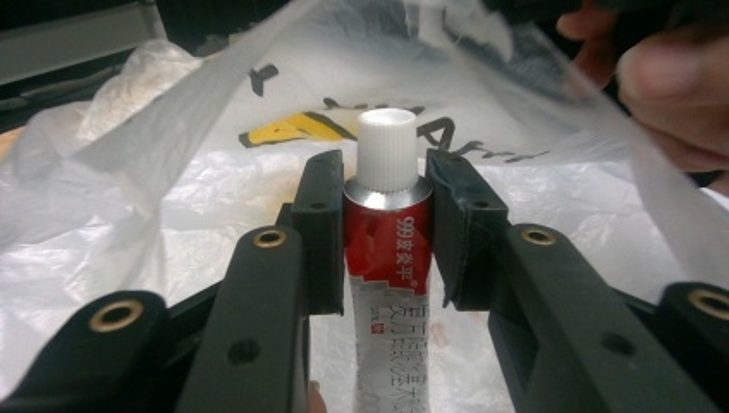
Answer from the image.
- How far off is the white screw cap at (x=387, y=150) from whoever took this picture?
- Approximately 87mm.
- Of the two, the red-and-silver tube at (x=391, y=258) and the spot at (x=643, y=229), which one is farther back?
- the spot at (x=643, y=229)
- The spot at (x=594, y=286) vs the spot at (x=451, y=360): is the first one farther from the camera? Yes or no?
- no
- How far away from the viewer does the spot at (x=159, y=36) sit?
- I'd say 1528mm.
- Is the spot at (x=121, y=47) or the spot at (x=396, y=382) the nearer one?
- Looks like the spot at (x=396, y=382).
- Looking at this photo, what's the depth of the spot at (x=482, y=350)?
- 209mm or so.
